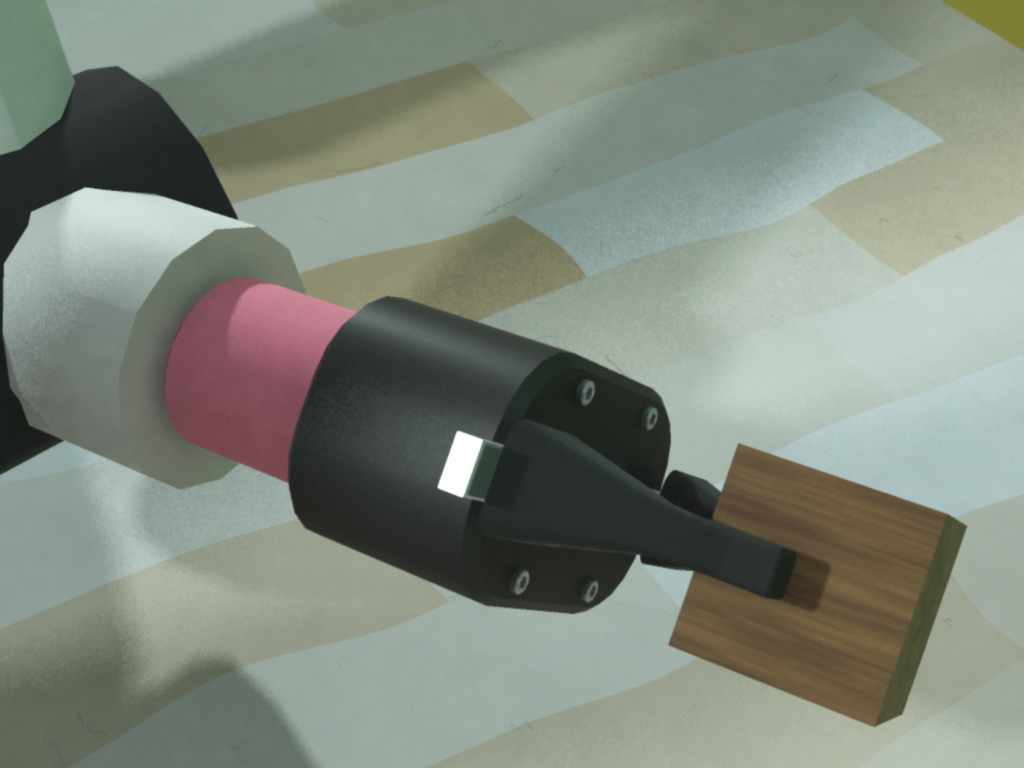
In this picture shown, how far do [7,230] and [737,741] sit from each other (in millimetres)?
221

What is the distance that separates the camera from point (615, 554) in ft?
1.127

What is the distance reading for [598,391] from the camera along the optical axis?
312 millimetres

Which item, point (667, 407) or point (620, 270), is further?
point (620, 270)

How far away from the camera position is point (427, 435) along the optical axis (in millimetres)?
292

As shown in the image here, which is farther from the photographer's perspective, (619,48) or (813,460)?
(619,48)

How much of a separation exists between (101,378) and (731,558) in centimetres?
14.9

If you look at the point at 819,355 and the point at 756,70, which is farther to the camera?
the point at 756,70

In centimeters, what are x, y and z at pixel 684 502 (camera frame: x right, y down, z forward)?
(3.7, 2.5, 33.6)

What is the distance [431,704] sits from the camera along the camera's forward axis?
0.418 metres

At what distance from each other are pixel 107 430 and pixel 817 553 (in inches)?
6.34

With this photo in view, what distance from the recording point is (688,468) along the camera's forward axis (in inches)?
19.18

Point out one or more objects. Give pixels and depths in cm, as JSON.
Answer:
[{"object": "cube", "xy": [833, 592], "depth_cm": 27.6}]

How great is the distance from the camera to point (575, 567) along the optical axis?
1.074 feet

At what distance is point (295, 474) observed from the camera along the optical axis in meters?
0.306

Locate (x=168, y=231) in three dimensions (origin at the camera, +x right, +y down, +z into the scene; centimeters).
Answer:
(-7.7, -3.4, 35.4)

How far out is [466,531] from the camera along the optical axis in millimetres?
287

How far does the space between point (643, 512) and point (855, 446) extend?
0.237 m
